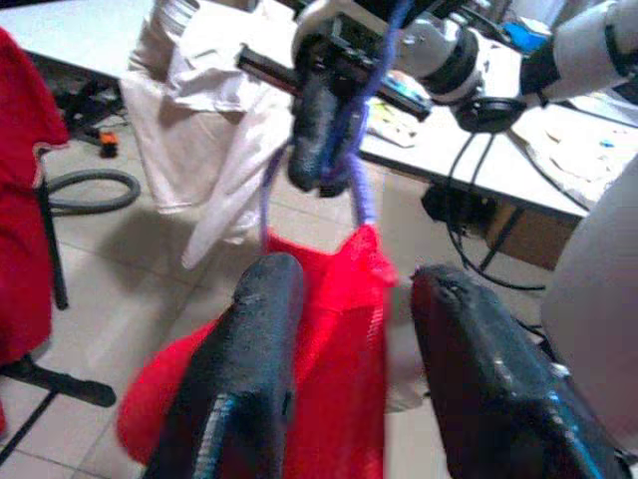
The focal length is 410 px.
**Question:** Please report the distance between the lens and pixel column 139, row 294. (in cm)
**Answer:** Roughly 115.0 cm.

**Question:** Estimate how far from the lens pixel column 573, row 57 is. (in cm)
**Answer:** Somewhere near 31.0 cm.

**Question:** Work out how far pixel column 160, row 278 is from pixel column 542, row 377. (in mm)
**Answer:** Roughly 1264 mm.

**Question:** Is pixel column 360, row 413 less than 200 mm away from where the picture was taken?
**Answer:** yes

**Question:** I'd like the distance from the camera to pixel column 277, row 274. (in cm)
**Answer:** Roughly 8.7 cm.

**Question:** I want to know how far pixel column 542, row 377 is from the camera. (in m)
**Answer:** It's about 0.059 m away.

